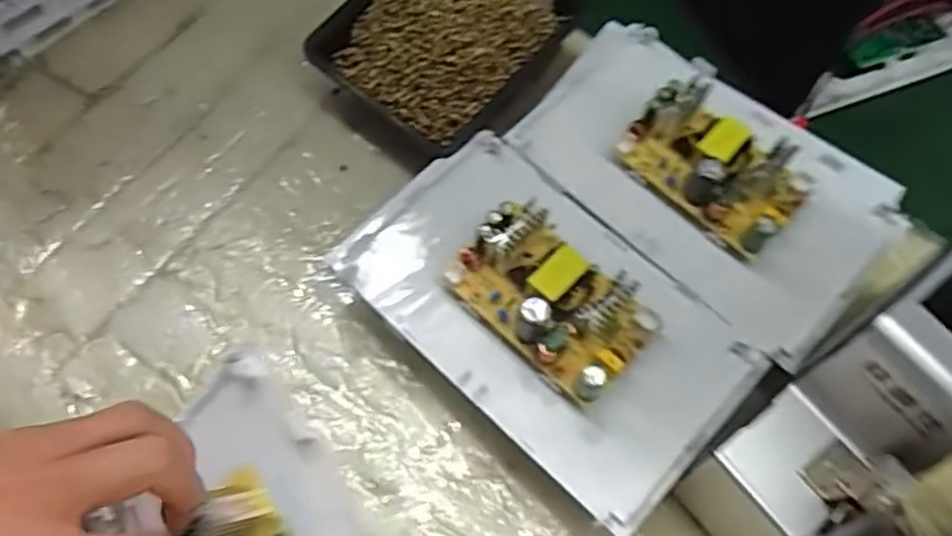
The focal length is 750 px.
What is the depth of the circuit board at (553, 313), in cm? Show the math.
Edges: (477, 226), (635, 358)
Actual size ≈ 10.1 cm
Size in the image = √((635 - 477)² + (358 - 226)²) = 206 px
Depth = focal length × actual size / size in the image = 750 × 10.1 / 206 = 36.8 cm
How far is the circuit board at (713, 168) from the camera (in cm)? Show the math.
Edges: (646, 104), (790, 220)
Actual size ≈ 10.1 cm
Size in the image = √((790 - 646)² + (220 - 104)²) = 185 px
Depth = focal length × actual size / size in the image = 750 × 10.1 / 185 = 40.9 cm
